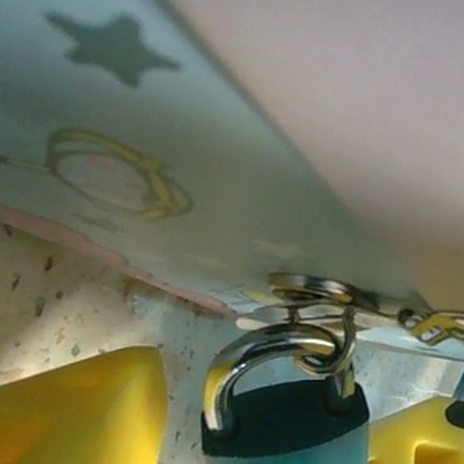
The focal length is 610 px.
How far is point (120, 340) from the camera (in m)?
0.122
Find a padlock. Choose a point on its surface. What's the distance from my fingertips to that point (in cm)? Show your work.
Where the fingertips would meet: pixel (327, 377), depth ≈ 9.3 cm
Padlock: pixel (282, 444), depth ≈ 8.9 cm
Ahead = object depth - fingertip depth = 8.9 - 9.3 = -0.4 cm
Right of the fingertips ≈ -0.7 cm
Down from the fingertips ≈ 0.8 cm
Straight-line distance = √(ahead² + right² + down²) = √((-0.4)² + (-0.7)² + 0.8²) = 1.1 cm
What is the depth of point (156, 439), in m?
0.088
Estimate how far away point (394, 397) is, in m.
0.321
